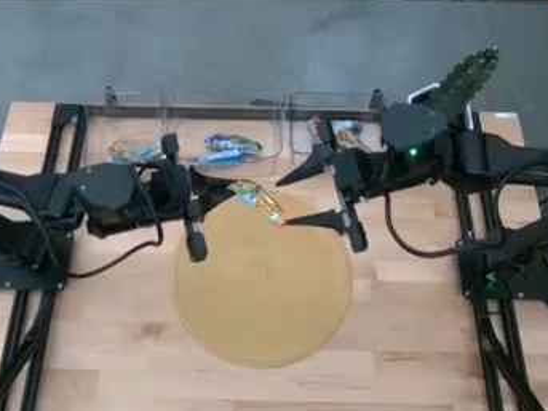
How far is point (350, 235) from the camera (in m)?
0.647
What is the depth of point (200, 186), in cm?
71.9
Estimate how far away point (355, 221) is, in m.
0.649
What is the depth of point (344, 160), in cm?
61.9
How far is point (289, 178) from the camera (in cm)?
70.5
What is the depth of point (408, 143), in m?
0.580
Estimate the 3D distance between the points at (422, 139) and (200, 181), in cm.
30.1
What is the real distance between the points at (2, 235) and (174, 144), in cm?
38.2
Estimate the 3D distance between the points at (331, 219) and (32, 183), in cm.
39.9
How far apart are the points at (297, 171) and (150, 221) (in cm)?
21.2
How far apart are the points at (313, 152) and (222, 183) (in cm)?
13.8
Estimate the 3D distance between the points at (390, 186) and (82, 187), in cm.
38.6
